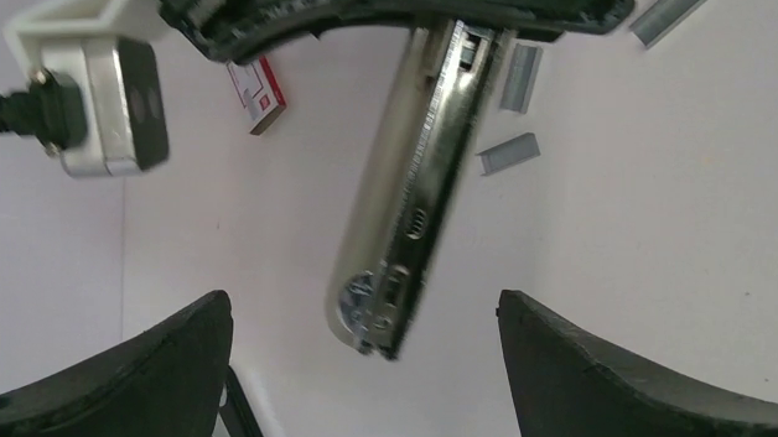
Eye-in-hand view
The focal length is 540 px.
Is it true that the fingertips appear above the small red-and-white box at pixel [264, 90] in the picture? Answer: No.
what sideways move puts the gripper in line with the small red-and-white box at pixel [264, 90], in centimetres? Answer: My estimate is 8 cm to the left.
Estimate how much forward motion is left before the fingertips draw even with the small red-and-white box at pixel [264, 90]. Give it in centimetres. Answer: About 27 cm, forward only.
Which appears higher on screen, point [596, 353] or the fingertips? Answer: In the shot, the fingertips appear higher than point [596, 353].
